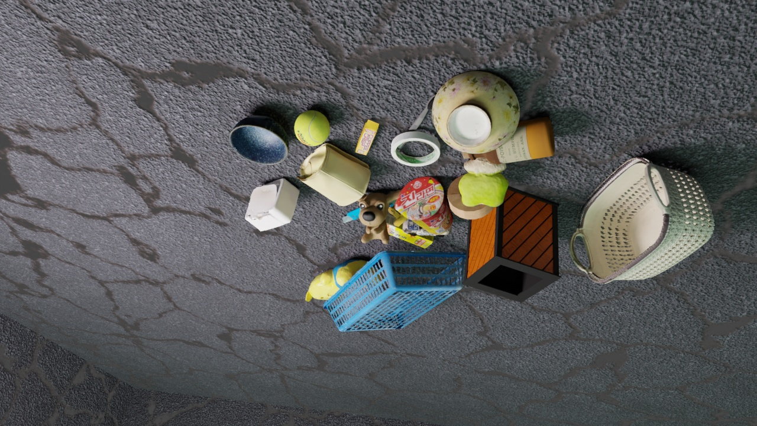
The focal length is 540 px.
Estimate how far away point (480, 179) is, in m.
0.997
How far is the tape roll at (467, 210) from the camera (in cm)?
107.2
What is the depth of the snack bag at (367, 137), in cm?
103.8
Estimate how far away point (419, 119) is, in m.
0.984
